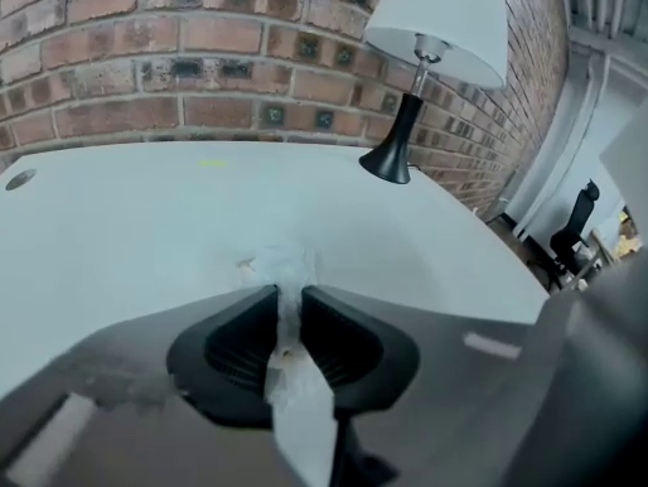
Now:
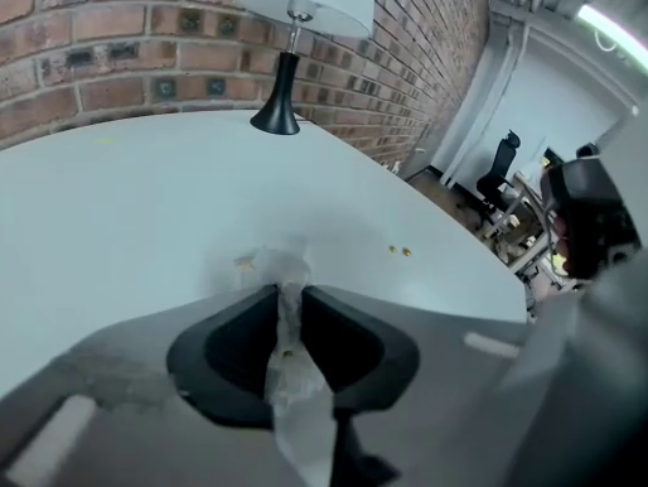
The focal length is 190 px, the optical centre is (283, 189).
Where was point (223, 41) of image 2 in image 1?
[339, 72]
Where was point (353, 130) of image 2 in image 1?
[442, 173]
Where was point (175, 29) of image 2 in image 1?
[292, 54]
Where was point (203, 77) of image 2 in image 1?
[313, 108]
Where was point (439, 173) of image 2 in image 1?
[512, 223]
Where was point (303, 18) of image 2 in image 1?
[431, 59]
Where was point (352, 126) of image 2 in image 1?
[442, 169]
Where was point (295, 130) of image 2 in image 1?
[406, 178]
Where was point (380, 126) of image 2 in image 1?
[467, 170]
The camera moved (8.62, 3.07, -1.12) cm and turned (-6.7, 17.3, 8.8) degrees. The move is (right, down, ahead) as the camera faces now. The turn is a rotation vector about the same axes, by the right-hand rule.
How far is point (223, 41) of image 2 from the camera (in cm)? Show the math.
Same point in image 1: (339, 72)
Lens distortion: too large to triangulate
Depth by eye ~ 30.0 cm
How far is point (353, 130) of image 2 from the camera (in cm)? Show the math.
Same point in image 1: (442, 173)
Lens distortion: too large to triangulate
Depth by eye ~ 73.3 cm
